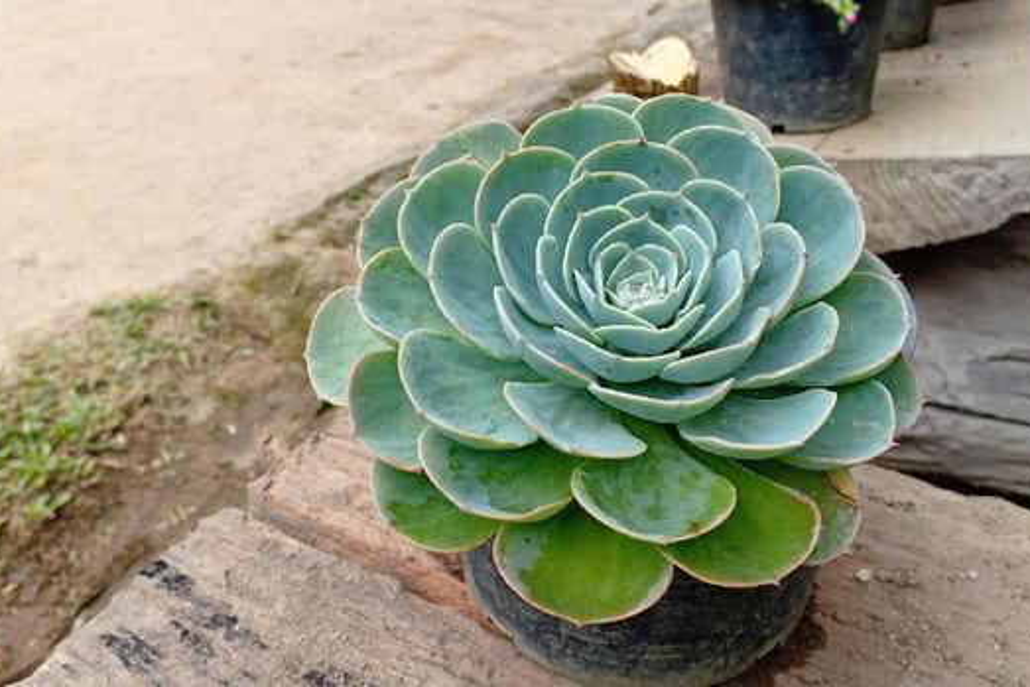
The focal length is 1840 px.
Planning a pinch grasp on the rosette of leaves: how wide is it in inches?

9.4 inches

